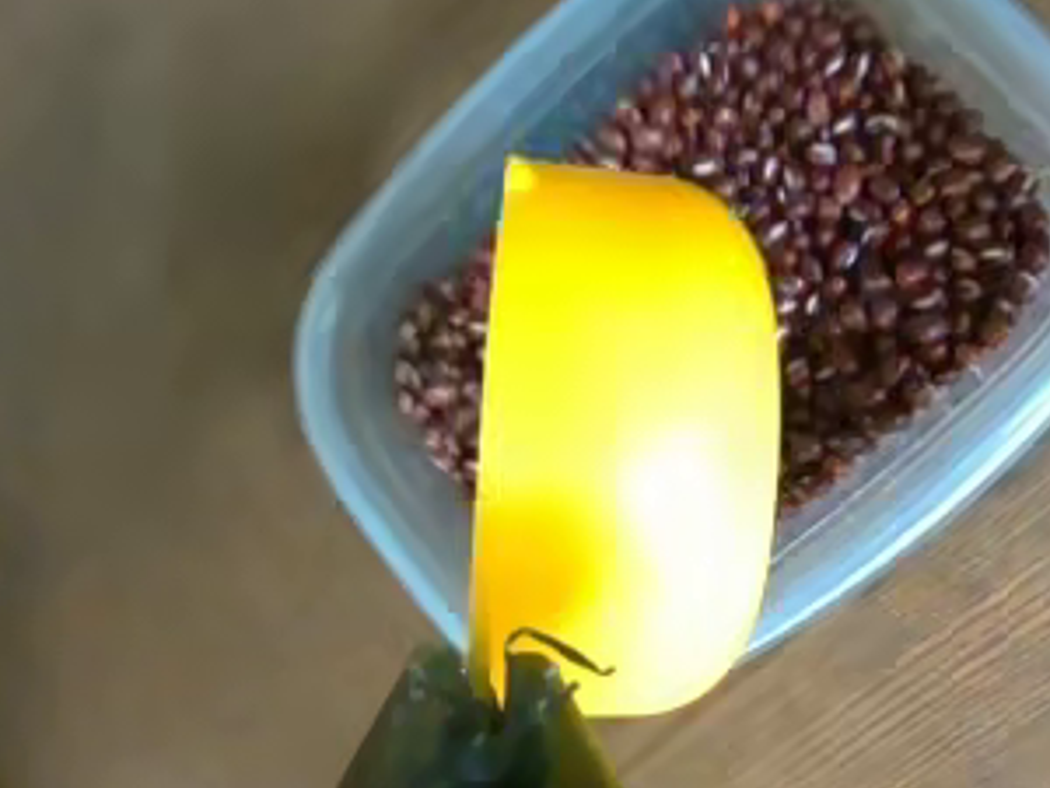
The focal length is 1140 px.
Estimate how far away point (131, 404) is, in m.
0.354
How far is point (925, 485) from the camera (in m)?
0.204
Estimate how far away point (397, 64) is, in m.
0.324
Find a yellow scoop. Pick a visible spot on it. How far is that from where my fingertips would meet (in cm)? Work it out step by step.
Where the fingertips would meet: pixel (491, 706), depth ≈ 9.5 cm
Yellow scoop: pixel (624, 495), depth ≈ 10.5 cm
Forward = object depth - fingertip depth = 10.5 - 9.5 = 1.0 cm
Right of the fingertips ≈ 1.2 cm
Down from the fingertips ≈ -1.6 cm
Straight-line distance = √(forward² + right² + down²) = √(1.0² + 1.2² + (-1.6)²) = 2.2 cm
